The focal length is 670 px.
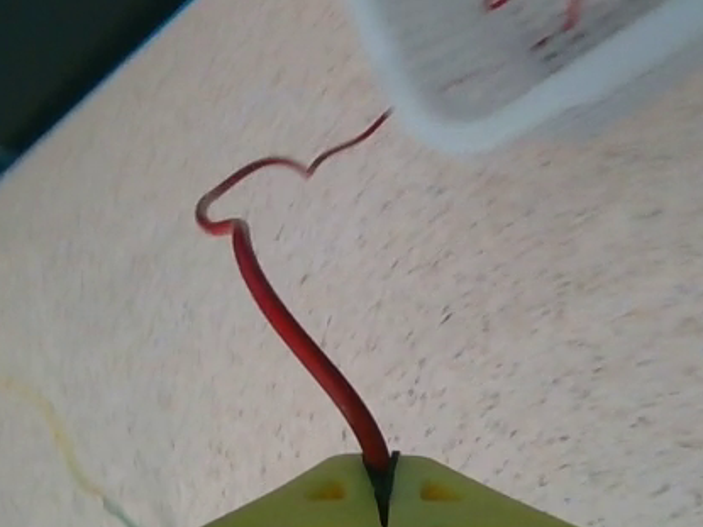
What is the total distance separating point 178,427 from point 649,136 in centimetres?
33.5

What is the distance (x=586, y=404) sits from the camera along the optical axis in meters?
0.288

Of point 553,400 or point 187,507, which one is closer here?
point 553,400

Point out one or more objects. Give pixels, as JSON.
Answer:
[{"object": "red cable", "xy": [290, 336]}]

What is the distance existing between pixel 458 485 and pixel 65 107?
0.669 metres

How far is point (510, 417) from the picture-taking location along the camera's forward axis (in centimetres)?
30.7

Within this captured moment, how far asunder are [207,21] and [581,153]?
0.341 metres

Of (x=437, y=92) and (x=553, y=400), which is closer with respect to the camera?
(x=437, y=92)

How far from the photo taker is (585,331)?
295 mm

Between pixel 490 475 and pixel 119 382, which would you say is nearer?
pixel 490 475

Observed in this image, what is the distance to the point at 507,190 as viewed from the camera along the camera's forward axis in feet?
1.094

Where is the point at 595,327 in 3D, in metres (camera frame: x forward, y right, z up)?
(0.292, 0.109, -0.029)

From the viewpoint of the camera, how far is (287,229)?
0.423m

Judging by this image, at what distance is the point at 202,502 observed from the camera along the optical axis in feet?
1.366

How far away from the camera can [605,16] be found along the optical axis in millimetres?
315

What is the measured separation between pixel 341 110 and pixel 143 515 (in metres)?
0.296

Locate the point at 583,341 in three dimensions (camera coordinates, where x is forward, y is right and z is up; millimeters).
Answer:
(294, 104, -35)

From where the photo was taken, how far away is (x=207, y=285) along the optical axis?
458 millimetres
